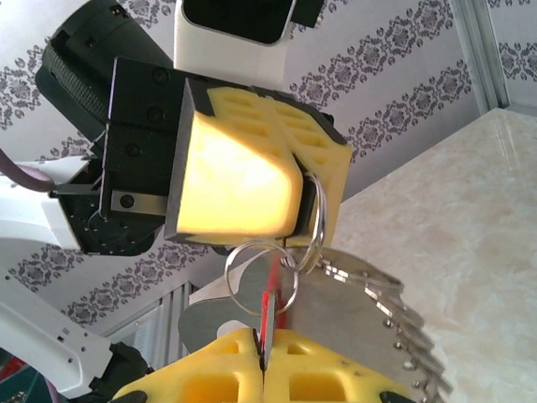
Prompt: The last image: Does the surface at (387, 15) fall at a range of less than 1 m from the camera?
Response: yes

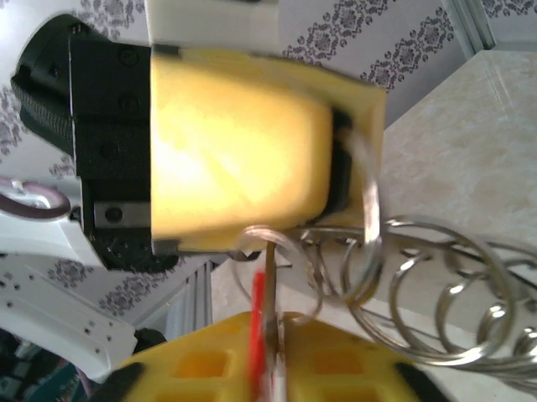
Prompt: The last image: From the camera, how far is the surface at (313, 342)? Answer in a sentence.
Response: The camera is separated from the surface at (313, 342) by 0.072 m.

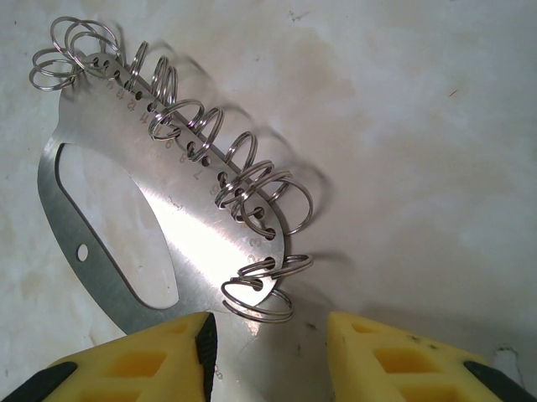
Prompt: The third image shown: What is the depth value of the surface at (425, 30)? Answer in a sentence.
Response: Relative to the camera, the surface at (425, 30) sits at a depth of 0.103 m.

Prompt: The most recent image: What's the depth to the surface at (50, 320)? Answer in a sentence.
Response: The photo places the surface at (50, 320) at a depth of 0.148 m.

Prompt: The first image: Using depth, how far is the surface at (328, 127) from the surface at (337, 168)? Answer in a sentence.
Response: The surface at (328, 127) and the surface at (337, 168) sit about 0.030 m from each other.

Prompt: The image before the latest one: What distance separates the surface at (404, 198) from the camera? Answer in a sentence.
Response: The camera sees the surface at (404, 198) at a depth of 0.493 m.

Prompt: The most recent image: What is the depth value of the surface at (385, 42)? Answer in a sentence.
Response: The depth of the surface at (385, 42) is 0.108 m.

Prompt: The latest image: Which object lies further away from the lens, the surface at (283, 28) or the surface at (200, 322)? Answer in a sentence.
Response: Ranking the surface at (283, 28) and the surface at (200, 322) by depth, the farther comes out as the surface at (283, 28).

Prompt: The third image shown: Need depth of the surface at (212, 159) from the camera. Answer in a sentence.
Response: The camera is separated from the surface at (212, 159) by 0.126 m.

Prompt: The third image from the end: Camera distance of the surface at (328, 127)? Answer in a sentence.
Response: From where the picture was taken, the surface at (328, 127) is about 0.129 m away.

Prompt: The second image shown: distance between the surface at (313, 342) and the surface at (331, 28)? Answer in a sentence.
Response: The segment joining the surface at (313, 342) and the surface at (331, 28) has a length of 0.649 m.

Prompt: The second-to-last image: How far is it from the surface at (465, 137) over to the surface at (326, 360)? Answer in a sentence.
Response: The vector from the surface at (465, 137) to the surface at (326, 360) has a length of 0.528 m.

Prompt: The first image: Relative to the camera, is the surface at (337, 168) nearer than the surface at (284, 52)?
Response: yes

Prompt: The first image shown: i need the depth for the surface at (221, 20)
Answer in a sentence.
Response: Looking through the camera, the surface at (221, 20) is about 0.145 m away.

